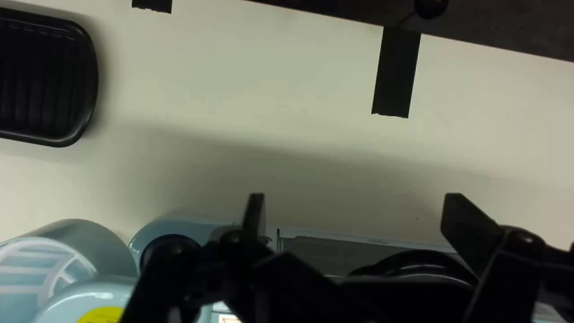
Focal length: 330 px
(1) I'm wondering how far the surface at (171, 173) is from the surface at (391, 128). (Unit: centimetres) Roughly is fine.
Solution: Around 30 cm.
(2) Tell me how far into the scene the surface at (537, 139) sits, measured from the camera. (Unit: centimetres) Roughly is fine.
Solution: Somewhere near 45 cm.
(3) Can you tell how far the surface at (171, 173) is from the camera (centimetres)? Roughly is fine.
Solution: 44 cm or so.
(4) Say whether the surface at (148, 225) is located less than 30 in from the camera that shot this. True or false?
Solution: True.
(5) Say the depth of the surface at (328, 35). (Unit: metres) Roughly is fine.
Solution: Roughly 0.42 m.
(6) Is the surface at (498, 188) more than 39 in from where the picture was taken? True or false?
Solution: False.
